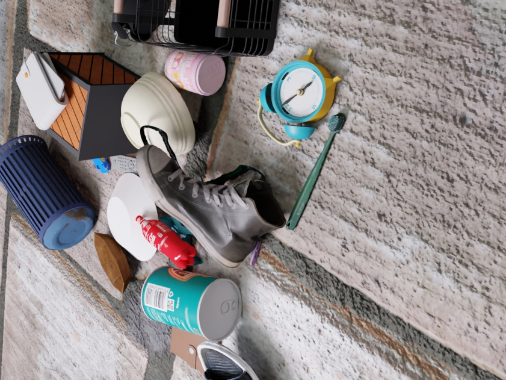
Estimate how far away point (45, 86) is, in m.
0.954
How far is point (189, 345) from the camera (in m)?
1.000
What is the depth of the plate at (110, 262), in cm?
112.1
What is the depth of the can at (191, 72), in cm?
87.5
